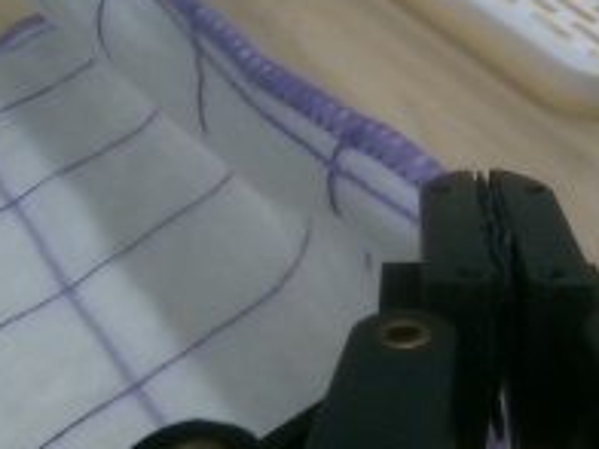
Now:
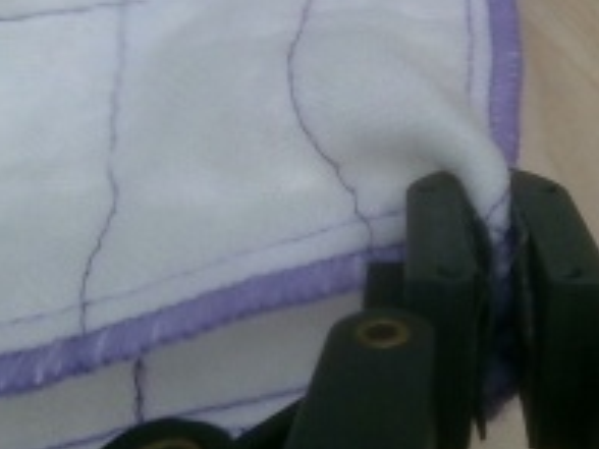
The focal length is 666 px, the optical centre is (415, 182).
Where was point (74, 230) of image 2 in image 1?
[153, 218]
